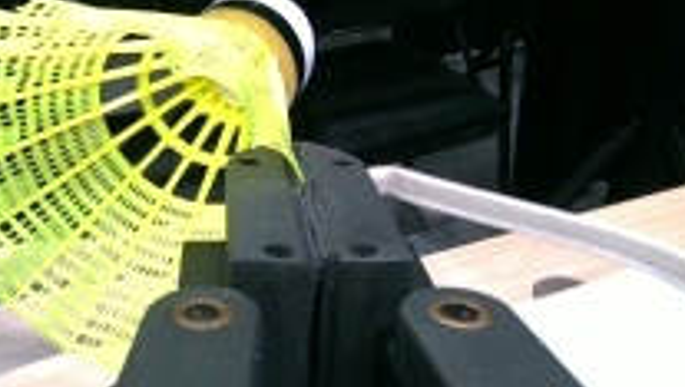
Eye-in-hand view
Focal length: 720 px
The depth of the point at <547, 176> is 1604 millimetres.
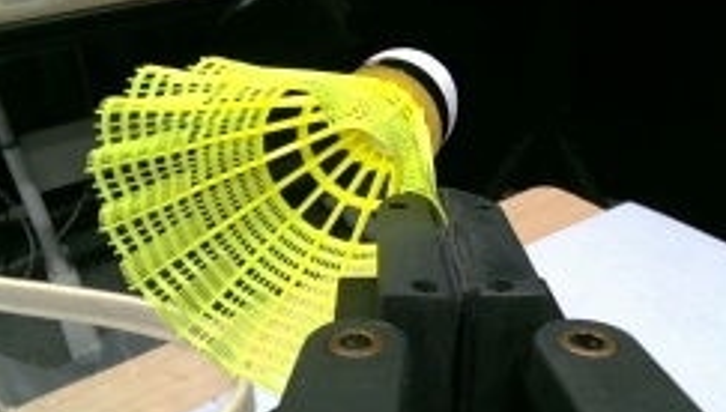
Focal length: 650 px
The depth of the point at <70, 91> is 1587 millimetres.
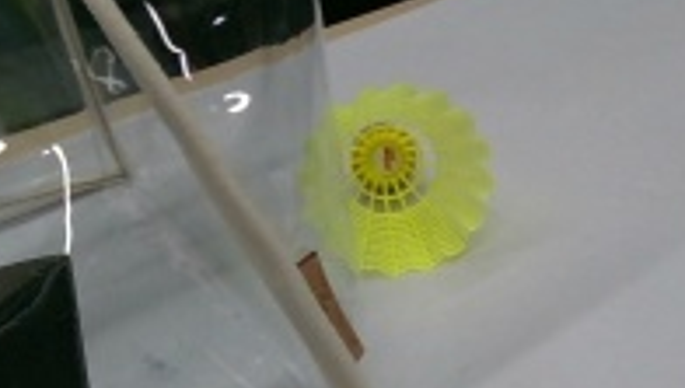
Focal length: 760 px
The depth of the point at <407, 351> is 228 millimetres.
